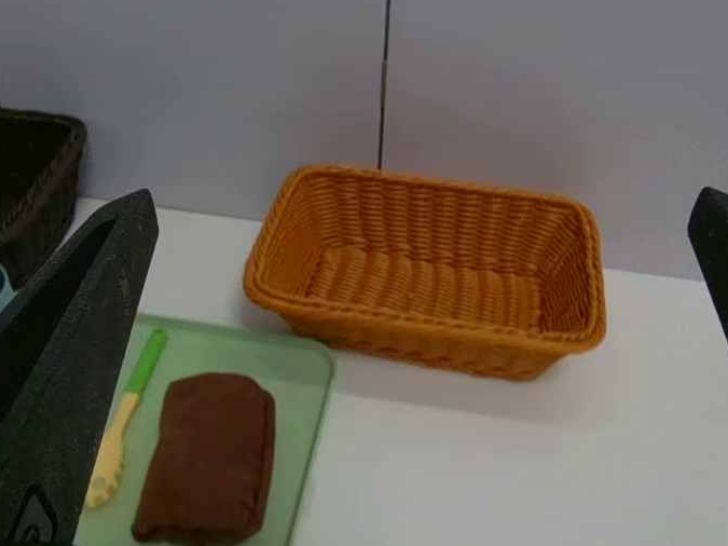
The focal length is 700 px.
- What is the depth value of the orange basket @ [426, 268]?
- 69.6 cm.
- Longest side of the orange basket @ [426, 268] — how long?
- 29.5 cm.
